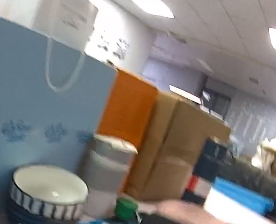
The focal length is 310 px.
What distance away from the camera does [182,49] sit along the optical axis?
6.329 meters

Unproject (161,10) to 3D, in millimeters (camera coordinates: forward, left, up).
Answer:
(5169, -456, 1733)

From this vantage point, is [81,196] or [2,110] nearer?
[2,110]

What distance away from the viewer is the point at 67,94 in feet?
1.579

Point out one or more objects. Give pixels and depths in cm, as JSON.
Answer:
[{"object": "striped bowl", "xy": [48, 195], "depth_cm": 38.7}]

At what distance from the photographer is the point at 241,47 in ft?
17.313

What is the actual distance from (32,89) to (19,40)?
76 millimetres

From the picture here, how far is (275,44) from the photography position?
432.6 centimetres

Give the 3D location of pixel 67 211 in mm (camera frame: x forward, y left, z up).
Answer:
(386, 90, -129)

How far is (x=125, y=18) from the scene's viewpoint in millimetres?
5842

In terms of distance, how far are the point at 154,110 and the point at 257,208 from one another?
35.35 inches

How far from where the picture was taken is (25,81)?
395 mm

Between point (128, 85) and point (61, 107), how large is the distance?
0.780 feet

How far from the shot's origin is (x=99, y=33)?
543.9 centimetres

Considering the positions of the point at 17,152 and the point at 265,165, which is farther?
the point at 265,165

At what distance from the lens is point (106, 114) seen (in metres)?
0.658

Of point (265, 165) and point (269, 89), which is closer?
point (265, 165)

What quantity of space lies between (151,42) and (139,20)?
639mm
